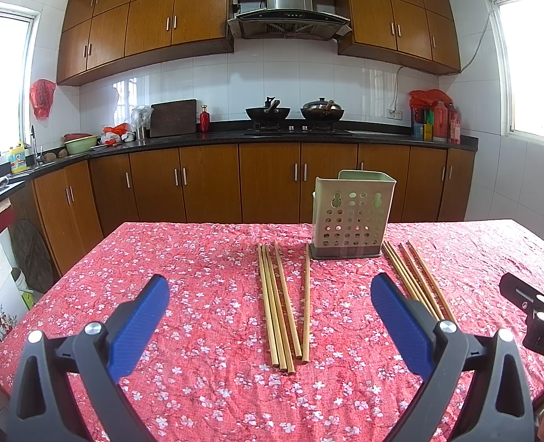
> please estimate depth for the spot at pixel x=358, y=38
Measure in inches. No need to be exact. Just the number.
51
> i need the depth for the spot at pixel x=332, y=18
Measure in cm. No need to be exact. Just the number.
118
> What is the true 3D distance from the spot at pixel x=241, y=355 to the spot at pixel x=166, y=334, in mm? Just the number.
95
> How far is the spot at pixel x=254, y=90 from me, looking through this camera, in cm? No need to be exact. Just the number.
177
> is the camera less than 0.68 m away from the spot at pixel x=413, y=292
Yes.
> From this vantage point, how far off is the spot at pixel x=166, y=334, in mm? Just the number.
250
